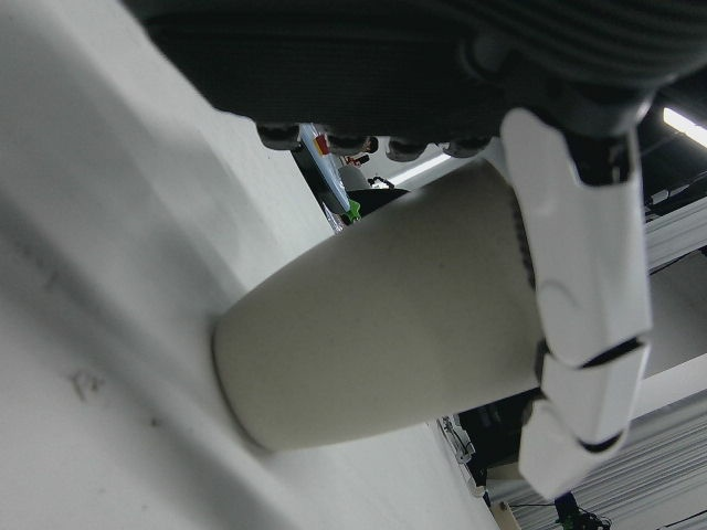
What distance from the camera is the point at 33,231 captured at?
112 millimetres

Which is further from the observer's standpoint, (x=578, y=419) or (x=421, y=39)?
(x=578, y=419)

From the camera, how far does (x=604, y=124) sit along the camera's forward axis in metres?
0.071

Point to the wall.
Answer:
[687, 320]

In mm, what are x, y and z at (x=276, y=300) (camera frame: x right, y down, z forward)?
(-25, 12, 160)

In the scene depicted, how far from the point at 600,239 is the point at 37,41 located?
0.159 metres

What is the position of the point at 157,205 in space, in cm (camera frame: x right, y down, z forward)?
(-6.9, -2.0, 17.8)

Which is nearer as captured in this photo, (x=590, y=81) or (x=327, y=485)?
(x=590, y=81)

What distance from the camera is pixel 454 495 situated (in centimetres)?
63.8

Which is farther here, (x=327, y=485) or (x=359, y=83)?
(x=327, y=485)

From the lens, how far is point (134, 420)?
11.7 centimetres

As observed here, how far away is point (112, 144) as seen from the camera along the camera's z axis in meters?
0.165

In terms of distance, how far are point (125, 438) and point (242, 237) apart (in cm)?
15.3

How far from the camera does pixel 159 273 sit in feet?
0.520

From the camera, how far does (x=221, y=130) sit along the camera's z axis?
307 millimetres

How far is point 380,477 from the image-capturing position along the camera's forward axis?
316mm

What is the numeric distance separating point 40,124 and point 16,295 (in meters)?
0.055
